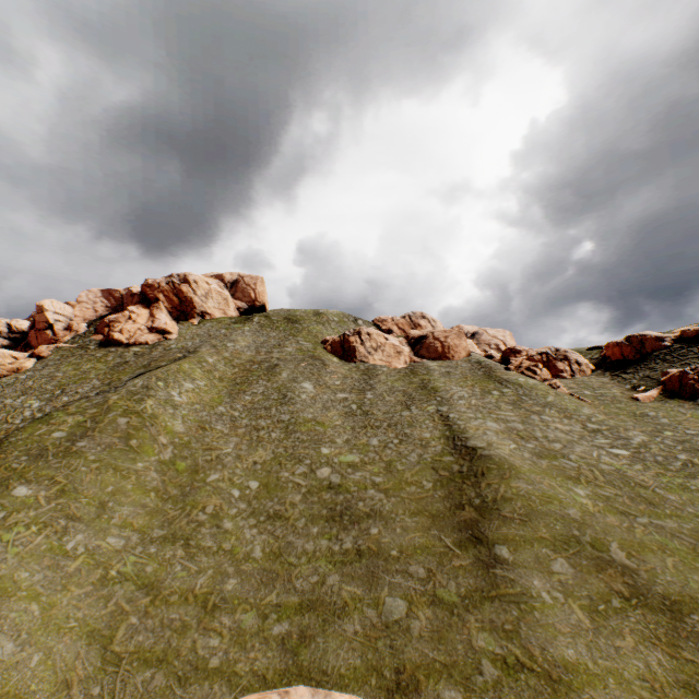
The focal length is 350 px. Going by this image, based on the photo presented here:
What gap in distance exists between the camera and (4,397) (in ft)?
150

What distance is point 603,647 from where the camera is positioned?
46.2ft

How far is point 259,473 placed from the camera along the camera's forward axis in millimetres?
29391

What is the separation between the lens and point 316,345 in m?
64.0

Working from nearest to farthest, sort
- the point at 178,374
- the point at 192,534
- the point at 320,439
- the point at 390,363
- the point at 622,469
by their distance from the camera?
the point at 192,534 < the point at 622,469 < the point at 320,439 < the point at 178,374 < the point at 390,363

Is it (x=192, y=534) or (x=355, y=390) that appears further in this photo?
(x=355, y=390)

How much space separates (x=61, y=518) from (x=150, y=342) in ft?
154

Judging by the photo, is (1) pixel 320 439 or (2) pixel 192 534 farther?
(1) pixel 320 439

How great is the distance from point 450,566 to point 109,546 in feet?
64.5

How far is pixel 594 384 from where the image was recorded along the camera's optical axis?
153 feet

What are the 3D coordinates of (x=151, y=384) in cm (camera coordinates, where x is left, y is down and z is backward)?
(2166, 388, -3819)

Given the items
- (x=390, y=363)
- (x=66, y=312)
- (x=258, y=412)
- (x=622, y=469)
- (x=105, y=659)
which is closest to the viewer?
(x=105, y=659)

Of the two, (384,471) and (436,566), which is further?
(384,471)

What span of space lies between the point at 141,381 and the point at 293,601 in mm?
30030

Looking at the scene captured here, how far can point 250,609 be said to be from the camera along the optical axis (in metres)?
17.7

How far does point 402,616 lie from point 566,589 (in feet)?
25.9

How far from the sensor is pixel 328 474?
2864 cm

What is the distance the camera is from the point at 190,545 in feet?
71.6

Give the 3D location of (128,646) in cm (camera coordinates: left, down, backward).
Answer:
(1004, 1346, -1586)

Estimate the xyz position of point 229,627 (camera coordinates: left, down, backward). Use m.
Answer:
(5.76, 13.38, -16.83)

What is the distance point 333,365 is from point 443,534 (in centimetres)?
3622

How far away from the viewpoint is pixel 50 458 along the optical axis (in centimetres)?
2609

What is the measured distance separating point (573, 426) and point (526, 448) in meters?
8.86
